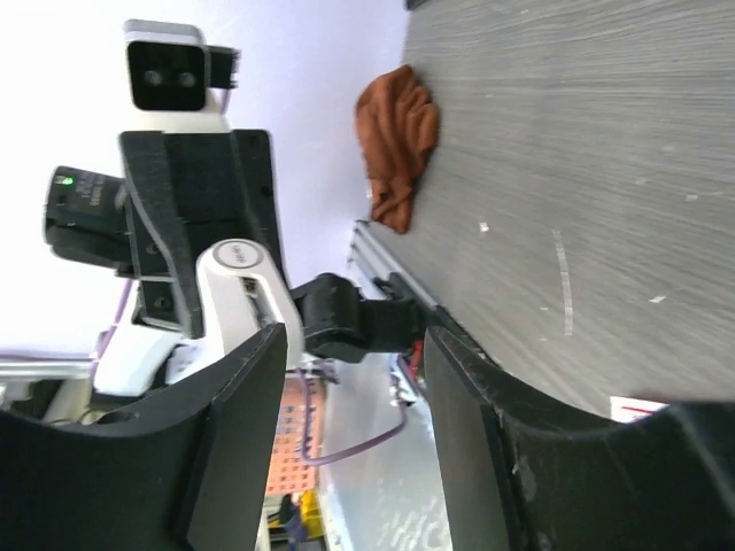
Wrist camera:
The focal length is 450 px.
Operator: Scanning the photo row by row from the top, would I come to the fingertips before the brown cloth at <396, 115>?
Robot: No.
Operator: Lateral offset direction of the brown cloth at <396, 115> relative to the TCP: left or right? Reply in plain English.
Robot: Aligning the TCP with the brown cloth at <396, 115> requires a shift to the right.
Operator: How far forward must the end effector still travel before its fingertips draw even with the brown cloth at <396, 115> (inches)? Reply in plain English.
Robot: The forward offset of the brown cloth at <396, 115> from the gripper's fingertips along the gripper's axis is 16.4 inches.
